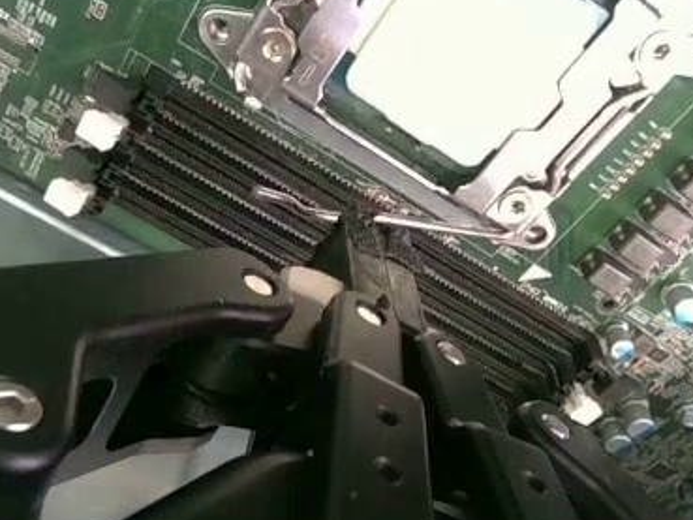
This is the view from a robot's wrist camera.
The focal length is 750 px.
Tell me the distance between the camera and the spot at (335, 267).
143 mm.

If I'm looking through this camera, how far away is the spot at (596, 124)?
174 mm.

I want to know how far the spot at (596, 124) is from the spot at (656, 496).
142 mm.

